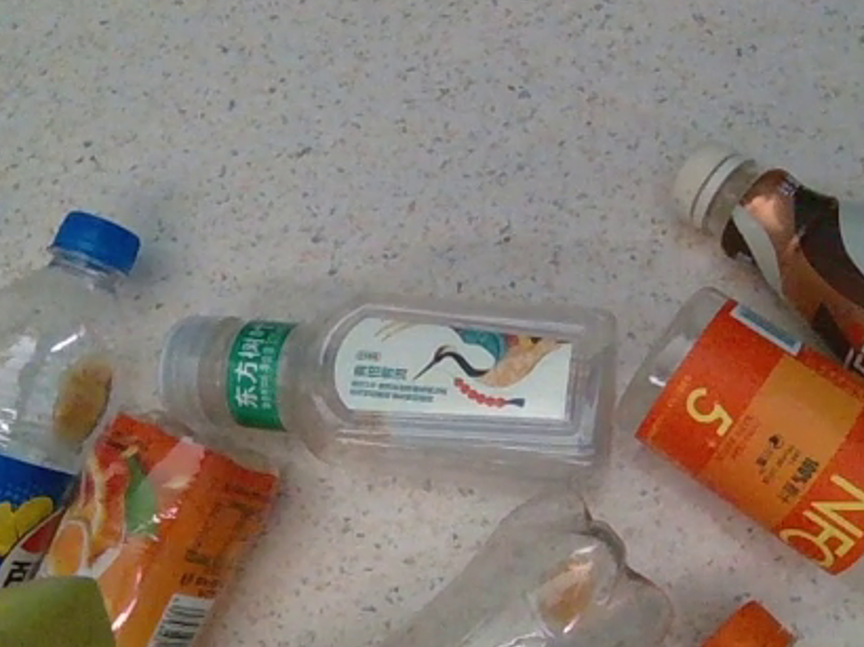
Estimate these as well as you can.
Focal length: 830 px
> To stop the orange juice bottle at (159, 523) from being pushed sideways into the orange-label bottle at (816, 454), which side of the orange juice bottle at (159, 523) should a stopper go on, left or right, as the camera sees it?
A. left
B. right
B
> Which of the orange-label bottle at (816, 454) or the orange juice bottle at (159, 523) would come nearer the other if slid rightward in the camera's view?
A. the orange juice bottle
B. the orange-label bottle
A
